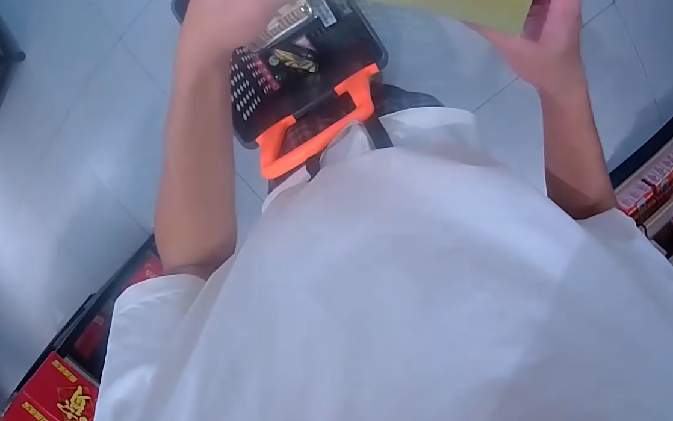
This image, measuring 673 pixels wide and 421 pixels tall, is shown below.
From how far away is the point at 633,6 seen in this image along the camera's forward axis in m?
1.066

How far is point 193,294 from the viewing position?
0.292 m

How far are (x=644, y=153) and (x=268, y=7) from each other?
201.0cm

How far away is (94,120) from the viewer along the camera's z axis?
135.9 centimetres

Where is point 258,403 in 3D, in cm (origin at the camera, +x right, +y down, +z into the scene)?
(-4.3, 10.9, 18.7)

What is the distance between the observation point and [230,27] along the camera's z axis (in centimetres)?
21.2

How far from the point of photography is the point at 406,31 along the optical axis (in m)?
1.207

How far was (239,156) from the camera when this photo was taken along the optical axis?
0.788 m

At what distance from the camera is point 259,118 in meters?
0.921

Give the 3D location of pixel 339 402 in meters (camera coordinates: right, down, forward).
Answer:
(0.002, 0.103, 0.181)

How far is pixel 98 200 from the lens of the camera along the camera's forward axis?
1.533m

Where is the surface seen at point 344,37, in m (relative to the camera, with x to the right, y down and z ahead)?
(0.029, -0.570, 1.142)

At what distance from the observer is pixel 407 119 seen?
51.7cm

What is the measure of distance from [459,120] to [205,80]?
0.388m

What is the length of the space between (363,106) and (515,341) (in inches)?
19.12
